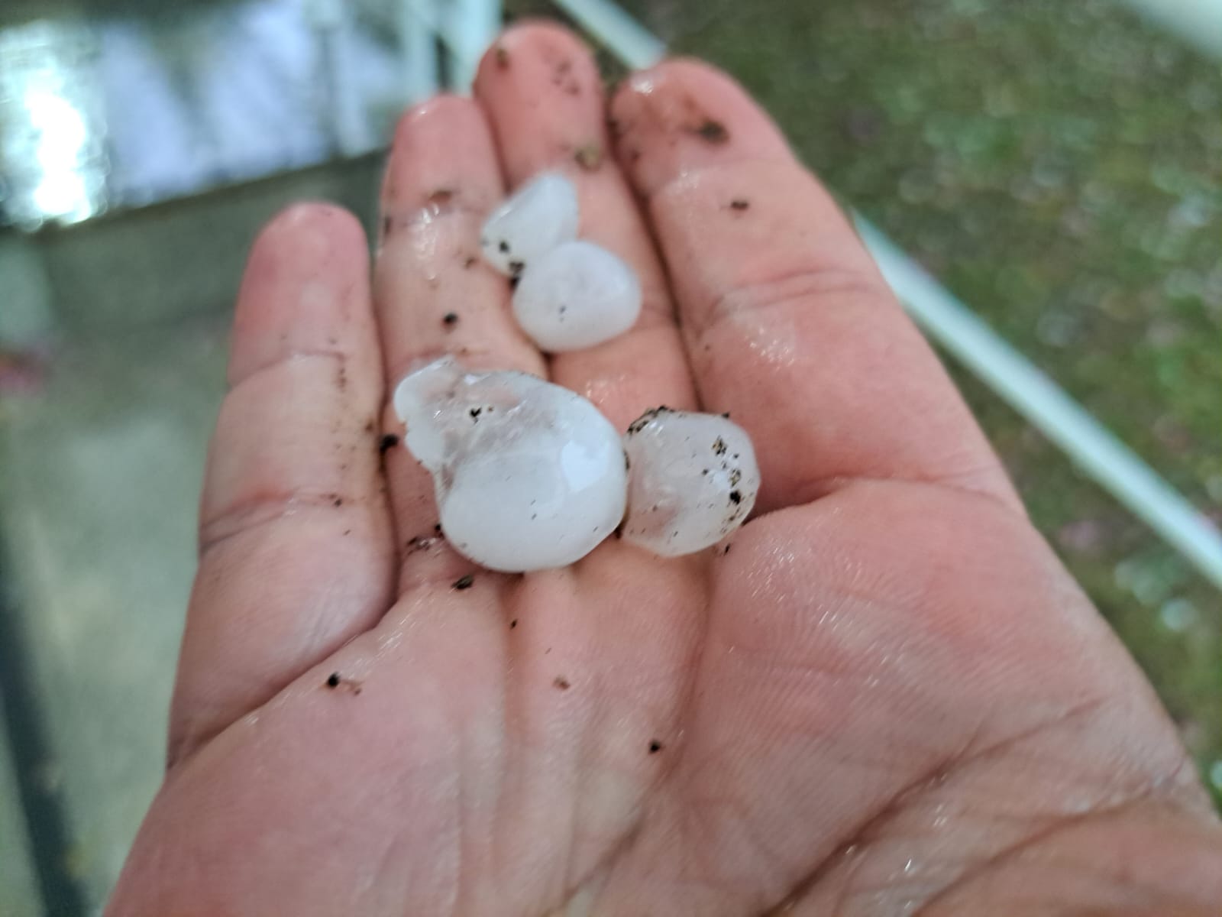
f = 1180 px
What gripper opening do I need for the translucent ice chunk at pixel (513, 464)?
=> Approximately 0.022 m.
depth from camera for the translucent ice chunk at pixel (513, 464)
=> Approximately 0.137 m.
